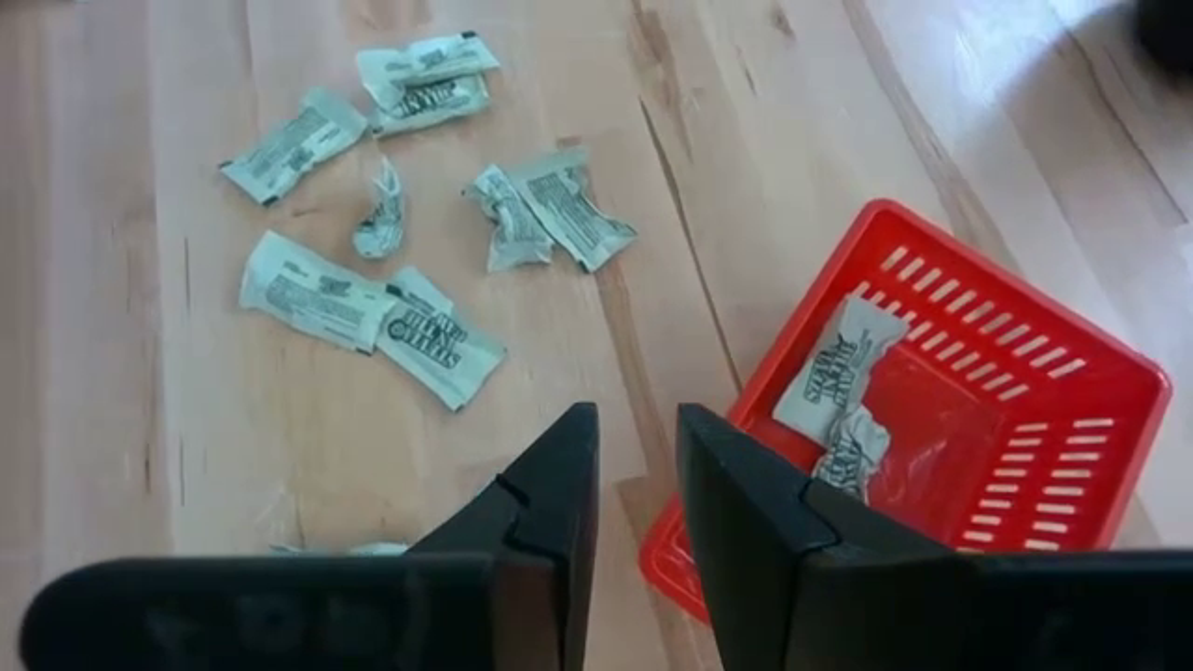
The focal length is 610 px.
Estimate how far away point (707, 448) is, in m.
0.091
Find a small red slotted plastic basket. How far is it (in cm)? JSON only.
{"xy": [1016, 401], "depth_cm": 23.6}
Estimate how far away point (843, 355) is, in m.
0.236
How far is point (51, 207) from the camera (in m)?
0.257
